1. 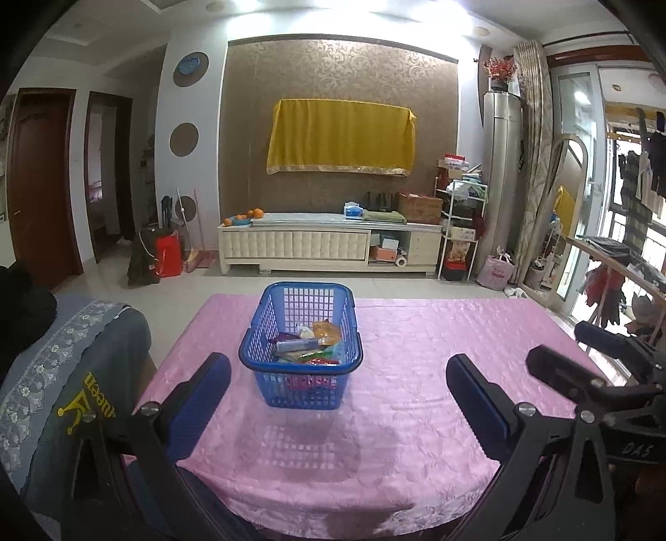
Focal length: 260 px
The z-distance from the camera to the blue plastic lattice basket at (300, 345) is 0.45 m.
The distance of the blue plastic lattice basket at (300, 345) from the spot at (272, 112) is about 1.97 m.
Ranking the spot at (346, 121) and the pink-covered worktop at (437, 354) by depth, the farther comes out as the spot at (346, 121).
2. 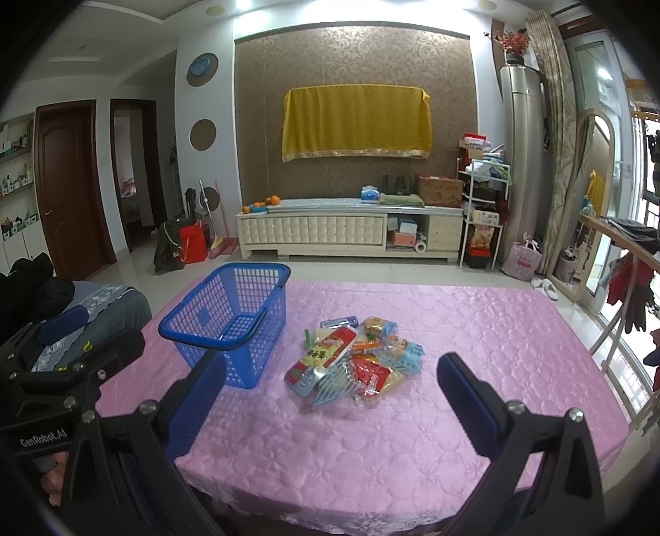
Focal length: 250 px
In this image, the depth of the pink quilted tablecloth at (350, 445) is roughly 0.30 m.
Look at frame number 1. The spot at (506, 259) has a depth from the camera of 1.78 m.
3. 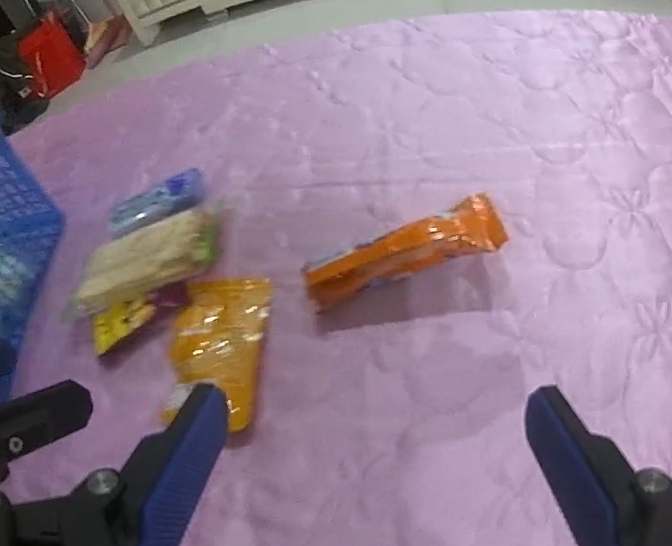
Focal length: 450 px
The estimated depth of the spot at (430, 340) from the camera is 0.22 m.
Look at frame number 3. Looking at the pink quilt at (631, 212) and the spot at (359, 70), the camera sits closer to the pink quilt at (631, 212).
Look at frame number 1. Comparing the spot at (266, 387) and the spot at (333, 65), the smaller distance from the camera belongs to the spot at (266, 387).
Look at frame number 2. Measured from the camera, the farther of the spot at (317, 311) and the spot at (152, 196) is the spot at (152, 196).
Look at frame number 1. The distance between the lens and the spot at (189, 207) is 1.91 m.
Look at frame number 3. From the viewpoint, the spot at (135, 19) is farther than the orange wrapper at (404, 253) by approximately 1.23 m.
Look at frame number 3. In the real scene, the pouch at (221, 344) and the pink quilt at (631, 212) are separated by 0.24 m, point to point.
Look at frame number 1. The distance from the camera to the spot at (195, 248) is 2.06 m.
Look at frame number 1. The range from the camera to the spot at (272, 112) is 1.70 m.
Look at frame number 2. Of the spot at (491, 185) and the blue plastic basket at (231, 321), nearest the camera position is the blue plastic basket at (231, 321).
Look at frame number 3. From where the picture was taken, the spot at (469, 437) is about 0.19 m away.
